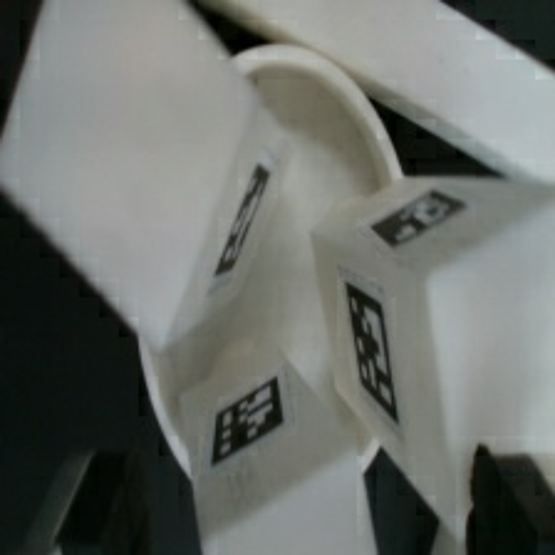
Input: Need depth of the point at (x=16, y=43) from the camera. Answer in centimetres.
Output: The camera is 15 centimetres from the point at (x=16, y=43).
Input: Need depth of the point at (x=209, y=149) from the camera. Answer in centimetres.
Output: The camera is 7 centimetres from the point at (x=209, y=149).
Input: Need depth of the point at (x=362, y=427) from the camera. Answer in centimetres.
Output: The camera is 15 centimetres from the point at (x=362, y=427).
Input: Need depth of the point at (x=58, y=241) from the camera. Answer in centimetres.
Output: The camera is 7 centimetres from the point at (x=58, y=241).
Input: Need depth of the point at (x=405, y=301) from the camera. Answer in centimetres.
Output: The camera is 8 centimetres from the point at (x=405, y=301).
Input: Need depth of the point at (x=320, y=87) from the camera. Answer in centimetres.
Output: The camera is 15 centimetres from the point at (x=320, y=87).
